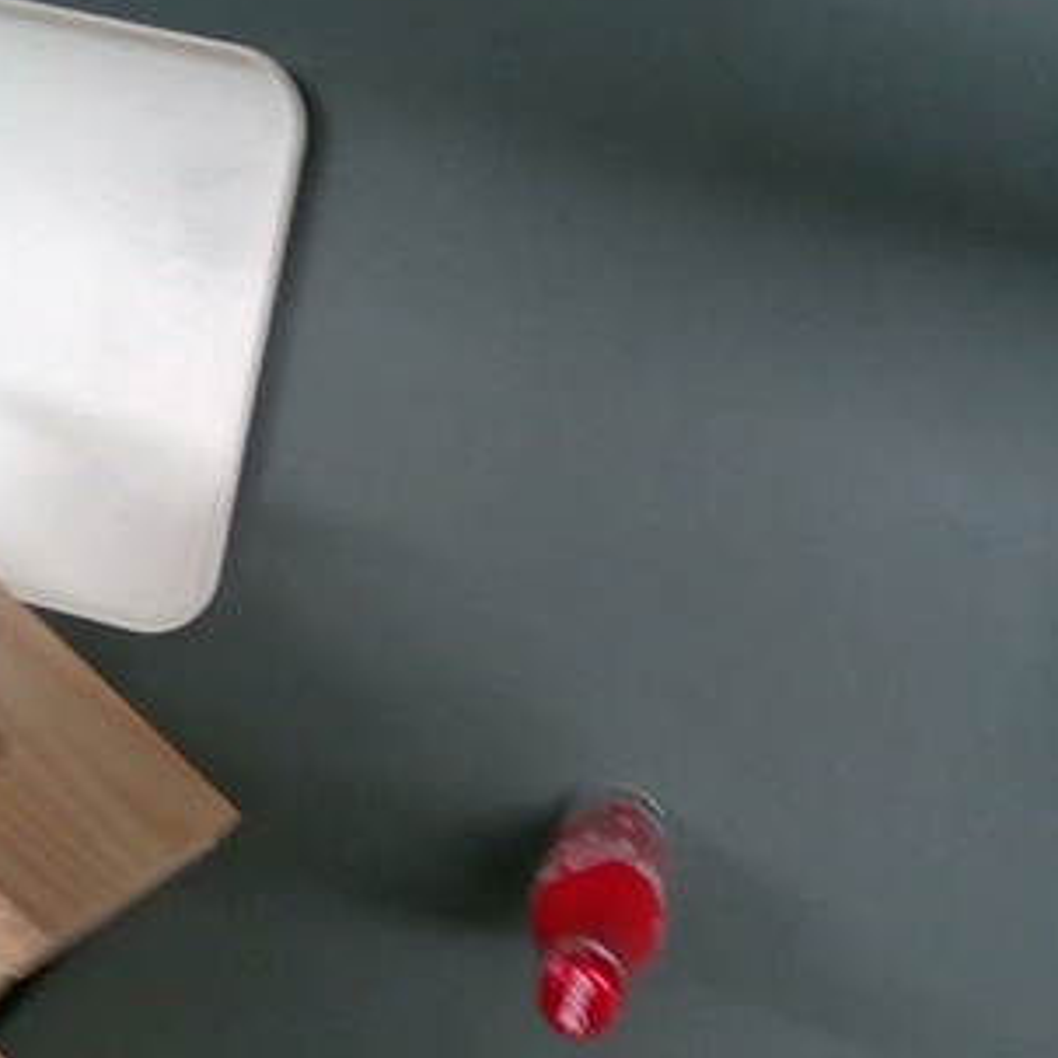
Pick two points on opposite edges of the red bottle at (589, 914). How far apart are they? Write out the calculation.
Real size ≈ 5.0 cm
Edge pixels: (532, 914), (665, 914)
Size in pixels = 665 - 532 = 133 px
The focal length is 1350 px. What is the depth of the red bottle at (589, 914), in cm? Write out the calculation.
Distance from the camera = focal length × real size / size in pixels = 1350 × 5.0 / 133 = 50.8 cm
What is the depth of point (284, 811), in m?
0.654
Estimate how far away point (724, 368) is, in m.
0.598
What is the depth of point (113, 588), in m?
0.644
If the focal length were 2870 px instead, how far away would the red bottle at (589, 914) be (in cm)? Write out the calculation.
Distance from the camera = focal length × real size / size in pixels = 2870 × 5.0 / 133 = 107.9 cm
